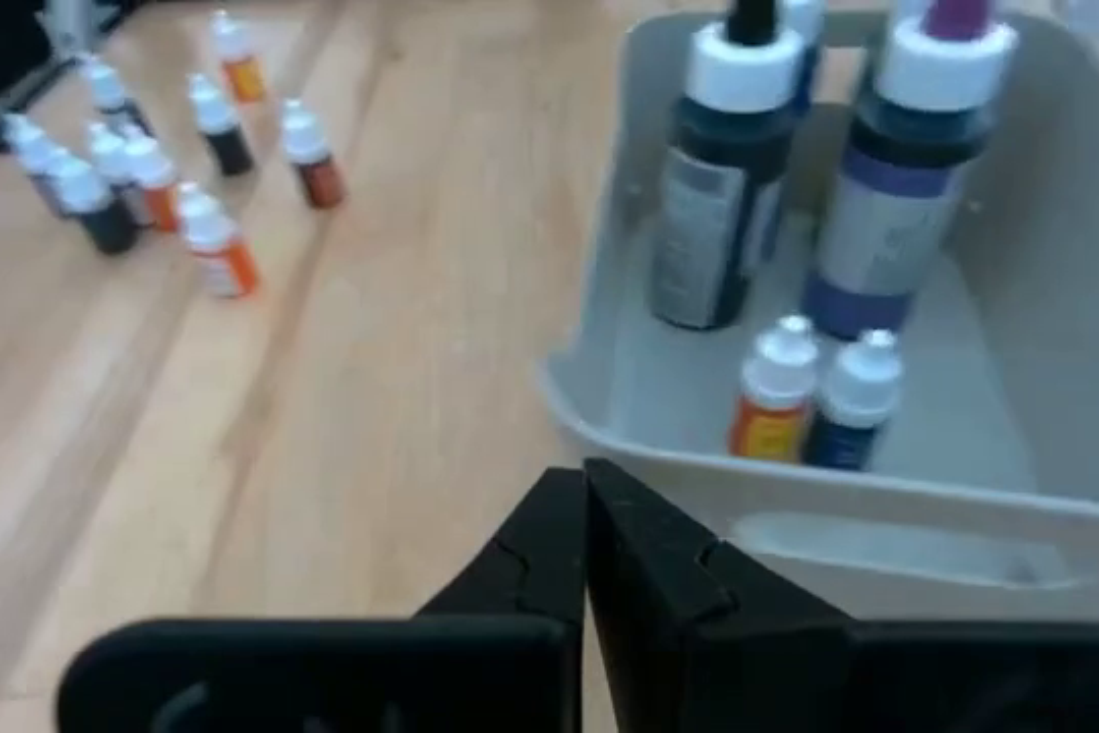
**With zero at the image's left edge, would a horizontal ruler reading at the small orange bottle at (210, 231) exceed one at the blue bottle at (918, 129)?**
no

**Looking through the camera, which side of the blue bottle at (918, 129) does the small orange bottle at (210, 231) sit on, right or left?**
left

